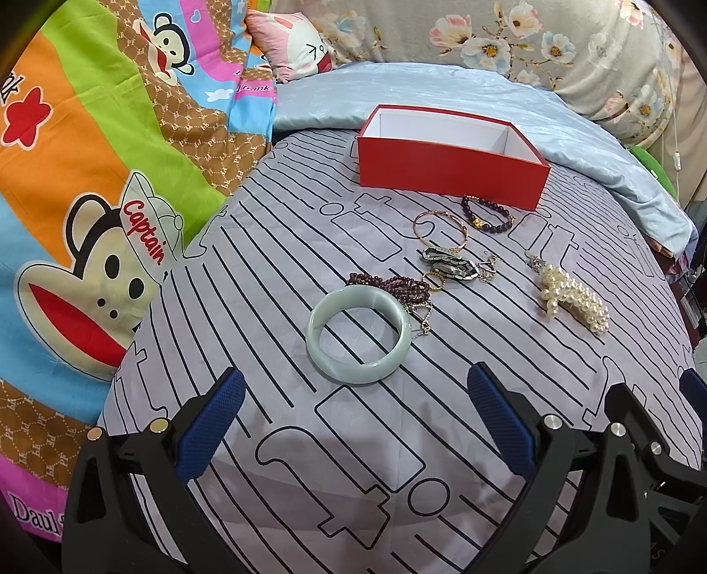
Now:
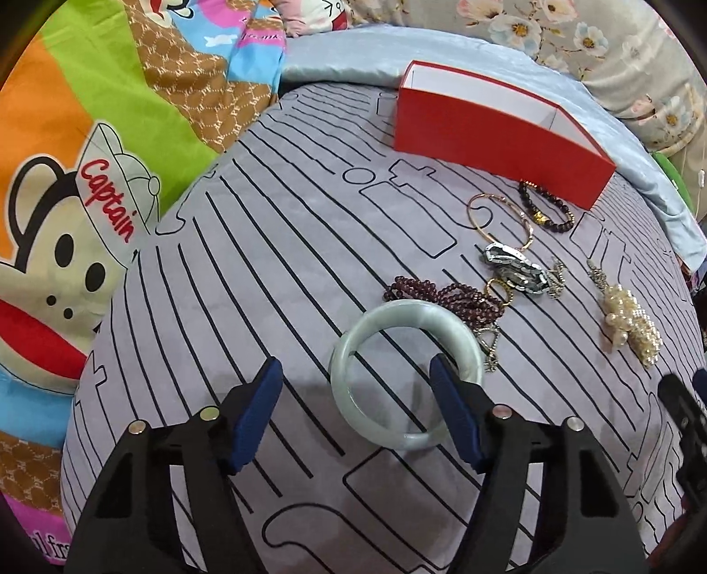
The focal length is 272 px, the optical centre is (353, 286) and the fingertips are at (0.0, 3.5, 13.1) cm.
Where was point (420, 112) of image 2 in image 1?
[376, 155]
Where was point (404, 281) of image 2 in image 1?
[356, 276]
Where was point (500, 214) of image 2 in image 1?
[442, 225]
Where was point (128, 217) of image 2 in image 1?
[159, 246]
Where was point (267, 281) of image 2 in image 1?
[268, 285]
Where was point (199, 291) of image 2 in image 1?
[220, 294]
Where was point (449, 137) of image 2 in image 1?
[402, 171]
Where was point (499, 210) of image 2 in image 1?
[442, 222]
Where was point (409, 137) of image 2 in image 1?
[371, 175]
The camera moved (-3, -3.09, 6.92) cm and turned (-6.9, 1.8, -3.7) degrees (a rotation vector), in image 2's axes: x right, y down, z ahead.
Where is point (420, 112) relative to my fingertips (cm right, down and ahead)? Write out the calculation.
In image 1: (376, 155)
Lens distortion: too large to triangulate
Depth by eye ≈ 19.2 cm
Right of the camera ≈ 5.7 cm
Down from the camera ≈ -14.8 cm
Offset = (right, down, depth) - fingertips = (5.7, -14.8, 19.2) - (0.0, 3.5, 13.1) = (5.7, -18.3, 6.1) cm
Between the fingers? no
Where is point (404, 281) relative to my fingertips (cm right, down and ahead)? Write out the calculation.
In image 1: (356, 276)
Lens distortion: small
Without the rotation = (356, 276) rotated by (6.9, -1.8, 3.7) degrees = (349, 243)
Disparity in x = 349 - 404 = -55 px
Pixels from centre = 349 - 353 = -4 px
Depth = (focal length · move right - pixels from centre · move ahead) / disparity = (272 · (-3) - (-4) · 6.92) / (-55) = (-816 - (-27.68)) / (-55) = -788.32 / (-55) = 14.3 cm
Right of the camera = (x - centre x) · depth / focal length = (404 - 353) · 14.3 / 272 = 2.7 cm
Down from the camera = (y - centre y) · depth / focal length = (281 - 286) · 14.3 / 272 = -0.3 cm
Offset = (right, down, depth) - fingertips = (2.7, -0.3, 14.3) - (0.0, 3.5, 13.1) = (2.7, -3.8, 1.2) cm
Between the fingers? no
